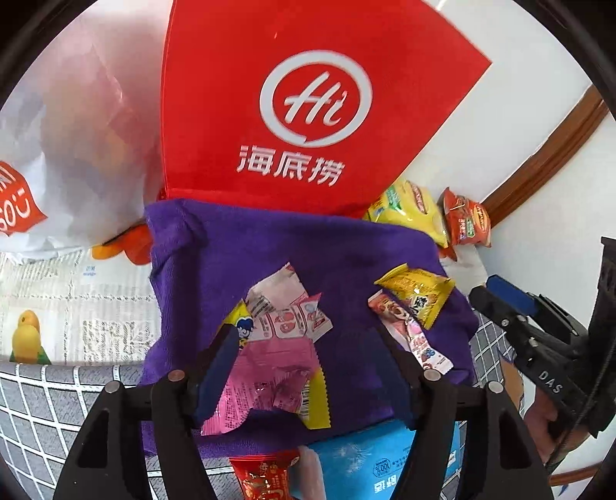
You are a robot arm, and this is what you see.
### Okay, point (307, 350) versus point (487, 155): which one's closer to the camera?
point (307, 350)

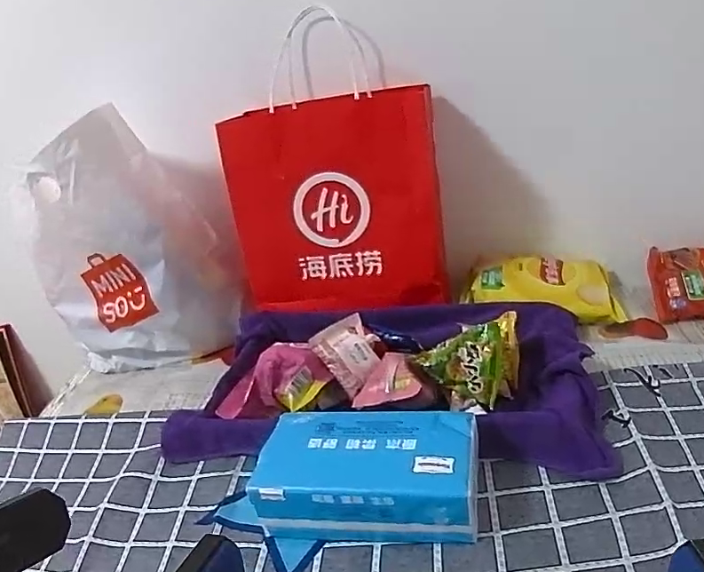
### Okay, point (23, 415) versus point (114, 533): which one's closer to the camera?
point (114, 533)

